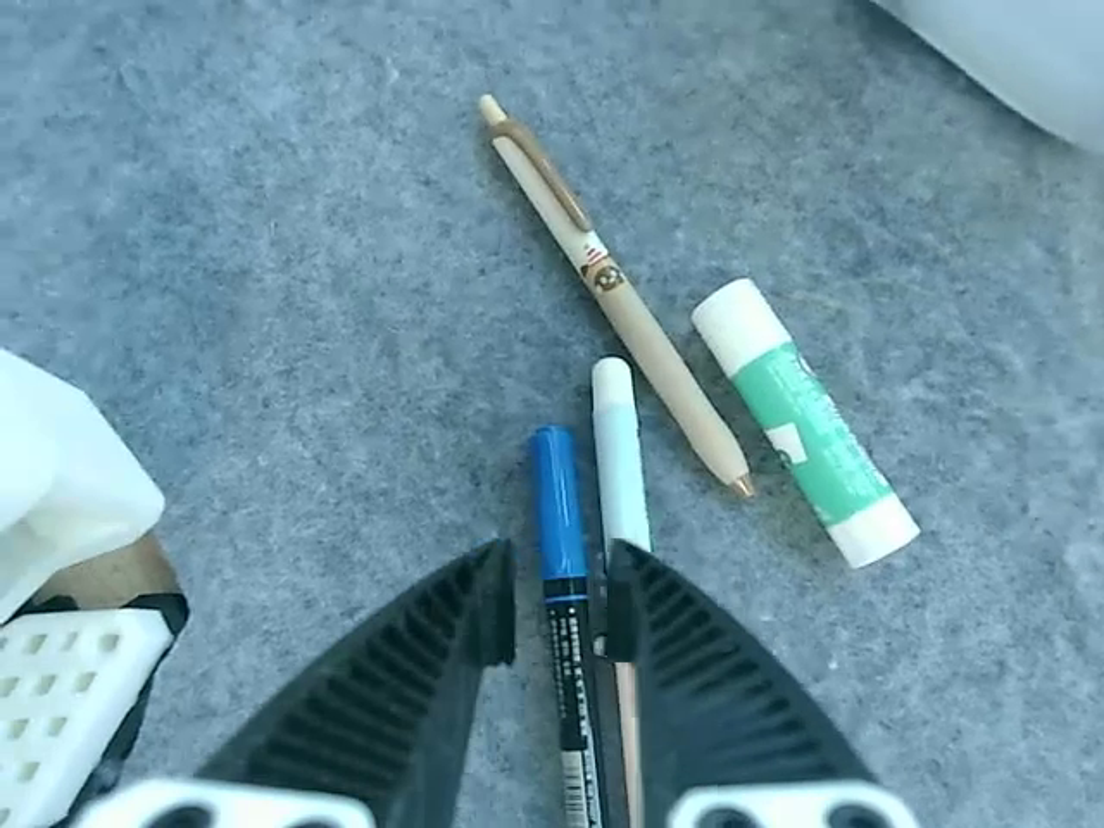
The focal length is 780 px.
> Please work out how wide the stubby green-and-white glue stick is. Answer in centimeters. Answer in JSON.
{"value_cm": 2}
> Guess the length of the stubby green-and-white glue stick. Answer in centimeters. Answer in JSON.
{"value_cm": 8}
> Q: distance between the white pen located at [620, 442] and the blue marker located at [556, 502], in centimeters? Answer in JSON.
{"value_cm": 2}
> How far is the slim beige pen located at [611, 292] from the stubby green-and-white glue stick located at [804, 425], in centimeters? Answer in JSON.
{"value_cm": 6}
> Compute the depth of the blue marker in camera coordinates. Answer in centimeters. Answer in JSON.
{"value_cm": 20}
